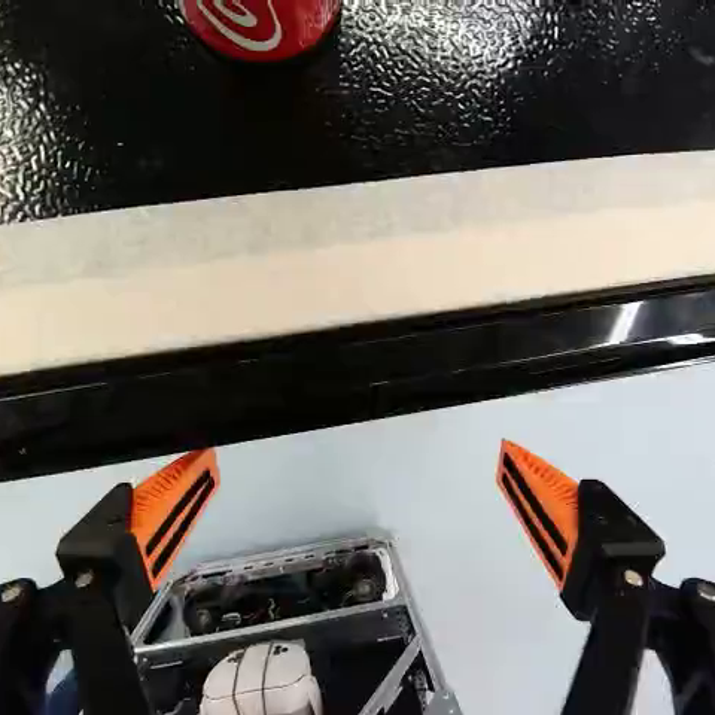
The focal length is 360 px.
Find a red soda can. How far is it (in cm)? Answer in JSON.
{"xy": [258, 23], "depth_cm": 11.0}
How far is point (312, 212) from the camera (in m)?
0.13
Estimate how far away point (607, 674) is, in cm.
8.1
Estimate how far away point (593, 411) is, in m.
1.01
